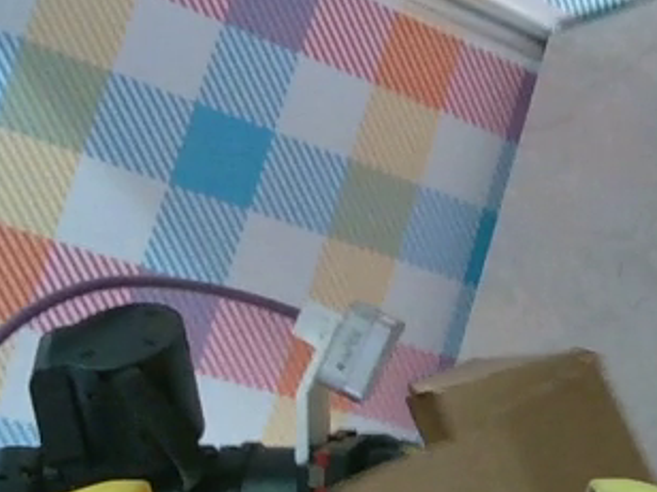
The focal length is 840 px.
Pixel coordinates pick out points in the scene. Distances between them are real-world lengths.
**What distance is there between the spot at pixel (79,15) and the spot at pixel (263,450)? Reply in plain English.**
Somewhere around 56.2 cm.

**what is distance of the spot at pixel (79,15) to the camera
Reply in plain English.**
The spot at pixel (79,15) sits about 81.4 cm away.

**Which one's nearer, the spot at pixel (365,388) or the spot at pixel (261,171)? Reply in plain English.**
The nearer one is the spot at pixel (365,388).

